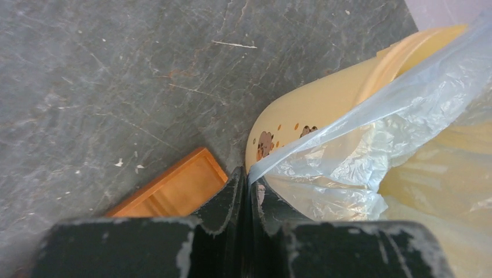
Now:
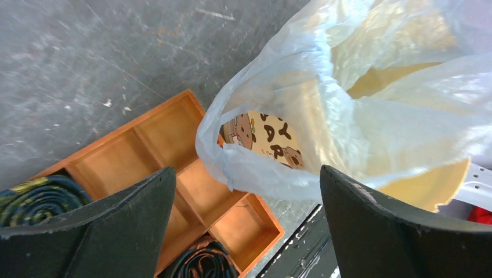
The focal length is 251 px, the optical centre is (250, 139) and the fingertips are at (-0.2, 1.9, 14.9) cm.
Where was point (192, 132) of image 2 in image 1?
[211, 185]
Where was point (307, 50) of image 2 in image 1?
[357, 190]
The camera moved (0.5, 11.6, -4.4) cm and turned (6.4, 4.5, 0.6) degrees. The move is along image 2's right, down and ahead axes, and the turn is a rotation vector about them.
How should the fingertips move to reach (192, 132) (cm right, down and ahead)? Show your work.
In image 1: (211, 185)
Lens distortion: small
Corrected for the turn = (211, 185) rotated by (-6.4, -4.5, -0.6) degrees = (190, 216)
Shift in y = 216 - 132 = 84 px
Pixels from centre = 216 - 139 = 77 px
Depth = (focal length * move down - pixels from centre * move ahead) / shift = (251 * 11.6 - 77 * (-4.4)) / 84 = (2911.6 - (-338.8)) / 84 = 3250.4 / 84 = 38.7 cm
Right of the camera ~ -8.8 cm
Down from the camera ~ -1.2 cm
Offset = (right, down, depth) - fingertips = (-8.8, -1.2, 38.7) - (-0.2, 1.9, 14.9) = (-8.6, -3.1, 23.8) cm
Between the fingers? no
